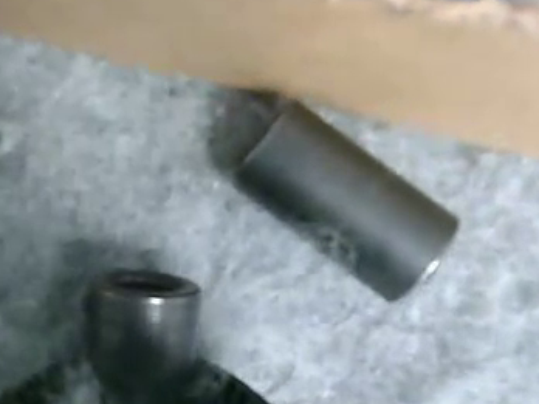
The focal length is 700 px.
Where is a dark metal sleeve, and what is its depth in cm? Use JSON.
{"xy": [312, 175], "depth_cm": 11.1}
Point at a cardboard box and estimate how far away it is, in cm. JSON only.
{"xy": [398, 59], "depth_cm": 9.9}
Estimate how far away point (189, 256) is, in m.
0.122
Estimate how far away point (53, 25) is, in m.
0.117
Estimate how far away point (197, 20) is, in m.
0.101
